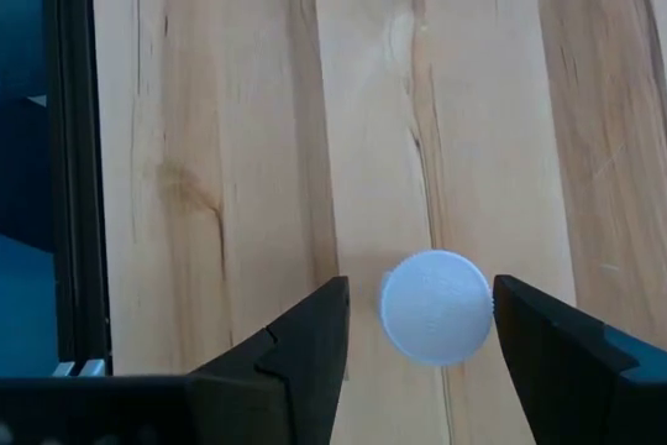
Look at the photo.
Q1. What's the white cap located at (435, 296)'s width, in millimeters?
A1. roughly 26 millimeters

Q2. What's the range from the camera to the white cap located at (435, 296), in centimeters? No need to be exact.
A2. roughly 9 centimeters

